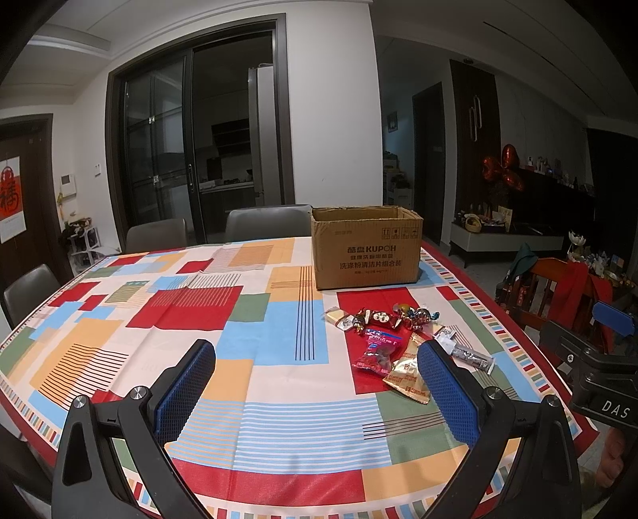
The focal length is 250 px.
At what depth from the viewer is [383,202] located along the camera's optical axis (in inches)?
62.21

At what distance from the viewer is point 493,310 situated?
0.403 m

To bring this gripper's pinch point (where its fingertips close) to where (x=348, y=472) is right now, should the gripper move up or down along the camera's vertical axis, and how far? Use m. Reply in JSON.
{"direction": "down", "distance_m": 0.167}

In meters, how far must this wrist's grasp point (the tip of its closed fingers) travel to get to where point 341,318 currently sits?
0.295

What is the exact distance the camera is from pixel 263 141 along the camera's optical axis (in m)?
1.556

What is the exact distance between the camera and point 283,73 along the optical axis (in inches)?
46.68

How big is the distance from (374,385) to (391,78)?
415.8cm

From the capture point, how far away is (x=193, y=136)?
1418 mm

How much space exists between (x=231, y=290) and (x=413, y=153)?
362.7cm

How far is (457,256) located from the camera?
2426 mm

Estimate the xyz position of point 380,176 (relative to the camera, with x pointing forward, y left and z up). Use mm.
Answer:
(1503, -426, 629)

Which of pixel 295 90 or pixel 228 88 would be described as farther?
pixel 228 88

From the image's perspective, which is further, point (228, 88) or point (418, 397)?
point (228, 88)

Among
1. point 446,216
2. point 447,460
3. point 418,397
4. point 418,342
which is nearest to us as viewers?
point 447,460

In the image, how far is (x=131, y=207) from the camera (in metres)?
1.592

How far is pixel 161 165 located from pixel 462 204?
2.926m

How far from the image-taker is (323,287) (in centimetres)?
52.3

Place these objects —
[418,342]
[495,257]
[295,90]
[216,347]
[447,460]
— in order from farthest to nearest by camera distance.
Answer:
[495,257]
[295,90]
[216,347]
[418,342]
[447,460]

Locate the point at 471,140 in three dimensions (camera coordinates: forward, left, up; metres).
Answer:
(1.971, -1.662, 1.404)

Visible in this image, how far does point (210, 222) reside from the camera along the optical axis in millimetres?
3477

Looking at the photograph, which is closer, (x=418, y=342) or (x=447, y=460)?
(x=447, y=460)

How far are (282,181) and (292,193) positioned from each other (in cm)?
10.6

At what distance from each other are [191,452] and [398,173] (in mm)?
4180

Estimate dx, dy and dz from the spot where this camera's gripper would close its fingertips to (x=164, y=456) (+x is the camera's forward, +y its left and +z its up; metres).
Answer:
(-0.089, 0.040, -0.014)

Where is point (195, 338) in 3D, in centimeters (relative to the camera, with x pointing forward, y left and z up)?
(38.7, 21.5, -11.8)

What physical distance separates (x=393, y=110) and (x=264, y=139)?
3.294 meters

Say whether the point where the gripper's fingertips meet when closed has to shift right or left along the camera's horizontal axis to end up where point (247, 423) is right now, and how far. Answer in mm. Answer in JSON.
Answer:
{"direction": "left", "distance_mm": 82}
